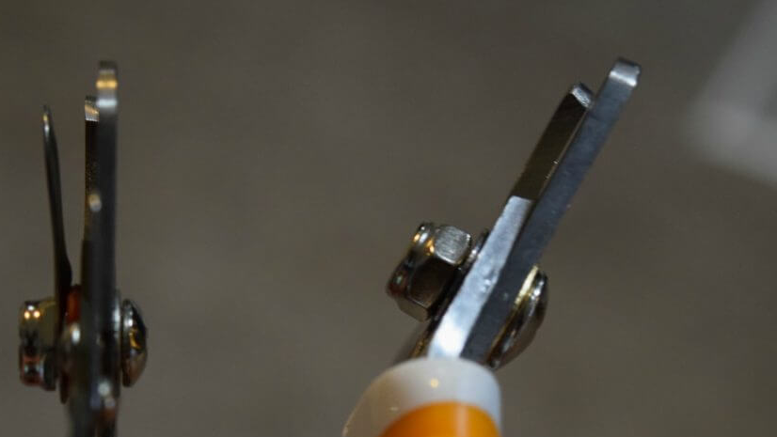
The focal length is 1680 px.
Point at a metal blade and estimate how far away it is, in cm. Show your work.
Position in the image: (548, 209)
Endpoints: (467, 356), (629, 62)
Span in pixels = √((629 − 467)² + (356 − 62)²) = 336 px
Physical span ≈ 3.8 cm
Depth = focal length × physical span / span in pixels = 1680 × 3.8 / 336 = 19.0 cm
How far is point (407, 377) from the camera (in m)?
0.18
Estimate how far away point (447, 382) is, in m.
0.18
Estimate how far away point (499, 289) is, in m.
0.19
